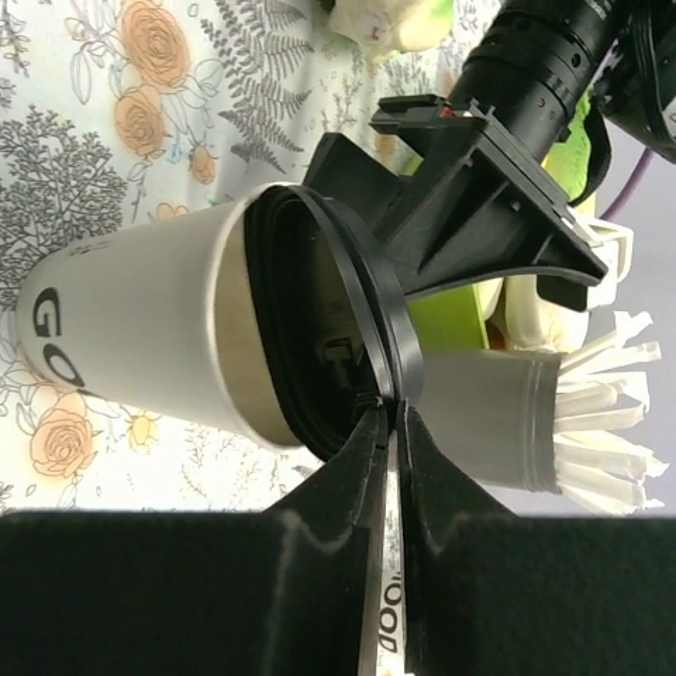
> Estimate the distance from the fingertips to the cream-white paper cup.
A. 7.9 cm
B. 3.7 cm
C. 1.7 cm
A
